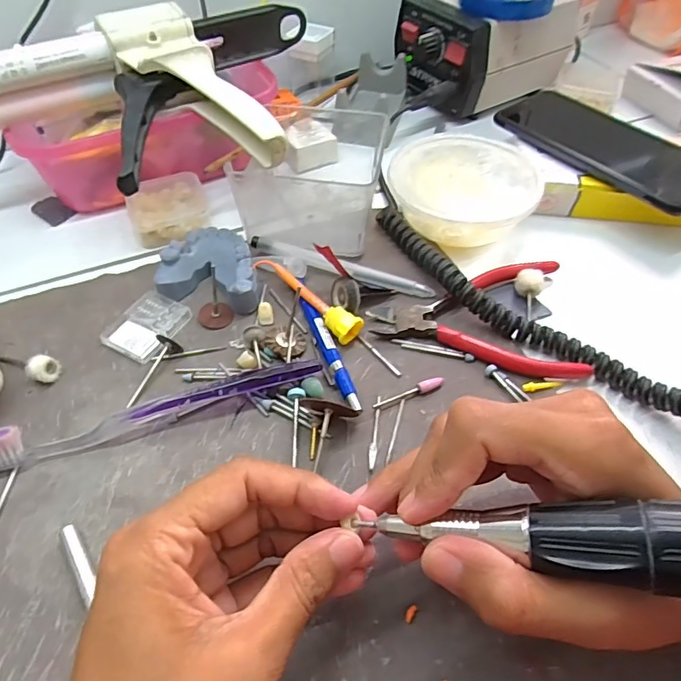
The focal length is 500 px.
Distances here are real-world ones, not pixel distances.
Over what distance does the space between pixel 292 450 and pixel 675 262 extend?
0.293m

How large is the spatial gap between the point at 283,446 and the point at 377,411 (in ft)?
0.176

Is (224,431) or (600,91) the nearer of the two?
(224,431)

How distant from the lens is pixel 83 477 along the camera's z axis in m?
0.248

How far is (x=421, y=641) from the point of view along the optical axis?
8.08 inches

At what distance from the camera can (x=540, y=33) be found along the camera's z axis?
1.404 feet

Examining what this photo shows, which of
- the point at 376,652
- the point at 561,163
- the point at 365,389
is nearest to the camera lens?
the point at 376,652

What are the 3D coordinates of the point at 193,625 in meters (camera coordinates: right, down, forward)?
(-0.046, 0.089, 0.155)

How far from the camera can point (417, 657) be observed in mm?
202

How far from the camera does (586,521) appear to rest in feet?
0.491

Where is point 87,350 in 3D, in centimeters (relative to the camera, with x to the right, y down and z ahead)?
(-15.1, 0.6, 29.7)

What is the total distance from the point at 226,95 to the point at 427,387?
229 mm

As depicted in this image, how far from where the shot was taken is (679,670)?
0.200m

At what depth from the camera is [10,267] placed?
13.63 inches

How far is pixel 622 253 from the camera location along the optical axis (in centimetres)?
35.4

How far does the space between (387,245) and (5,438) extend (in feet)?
0.836

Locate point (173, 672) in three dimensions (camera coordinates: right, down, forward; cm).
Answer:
(-4.8, 9.5, 14.3)

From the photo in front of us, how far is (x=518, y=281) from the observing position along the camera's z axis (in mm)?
322

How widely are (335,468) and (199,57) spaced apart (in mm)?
284

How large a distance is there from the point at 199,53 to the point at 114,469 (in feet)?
0.895

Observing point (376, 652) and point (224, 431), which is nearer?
point (376, 652)

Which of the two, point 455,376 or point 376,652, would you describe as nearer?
point 376,652

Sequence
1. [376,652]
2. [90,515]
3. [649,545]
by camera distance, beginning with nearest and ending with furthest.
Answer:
1. [649,545]
2. [376,652]
3. [90,515]
